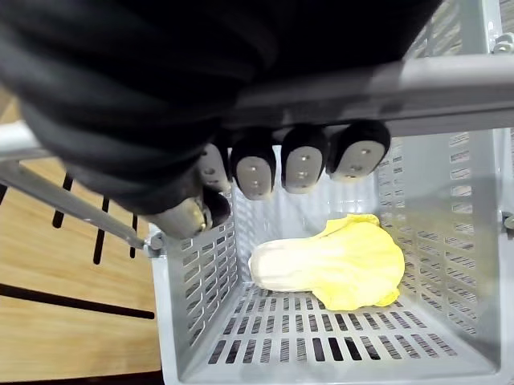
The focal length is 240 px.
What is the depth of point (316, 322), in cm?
26.7
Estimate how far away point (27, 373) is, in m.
0.36
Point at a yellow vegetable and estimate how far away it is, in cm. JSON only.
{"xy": [350, 265], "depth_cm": 30.4}
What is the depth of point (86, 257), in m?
0.54
